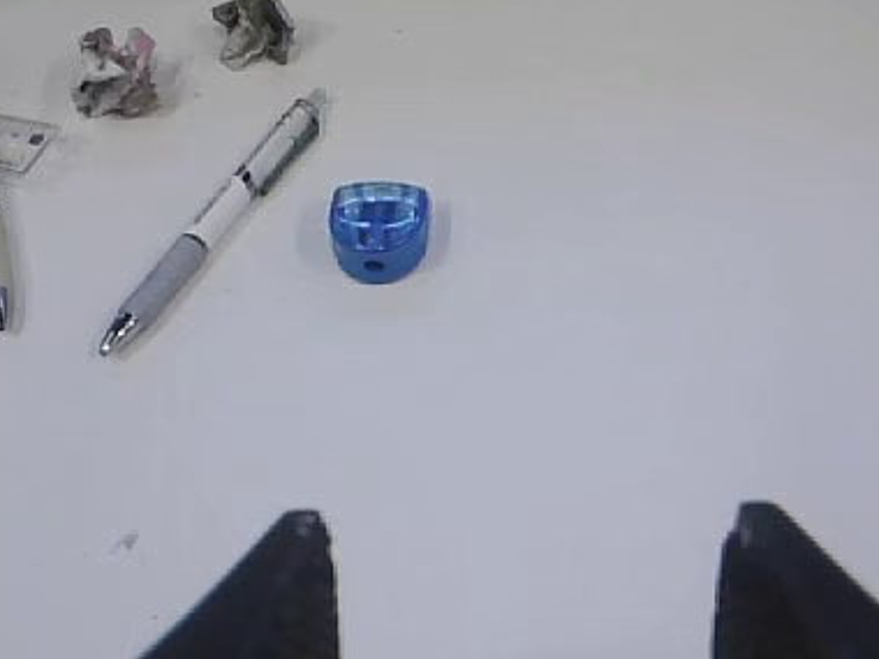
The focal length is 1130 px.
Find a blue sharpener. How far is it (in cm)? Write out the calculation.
Position in the image: (380, 218)
Edge pixels: (379, 183), (379, 283)
Size in the image = 283 − 183 = 100 px
Actual size ≈ 4.0 cm
Distance from the camera = focal length × actual size ÷ size in the image = 1130 × 4.0 ÷ 100 = 45.2 cm
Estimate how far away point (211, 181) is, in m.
0.459
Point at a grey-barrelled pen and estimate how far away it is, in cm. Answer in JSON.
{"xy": [299, 126], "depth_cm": 46.7}
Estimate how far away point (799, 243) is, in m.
0.436
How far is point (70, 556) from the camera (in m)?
0.358
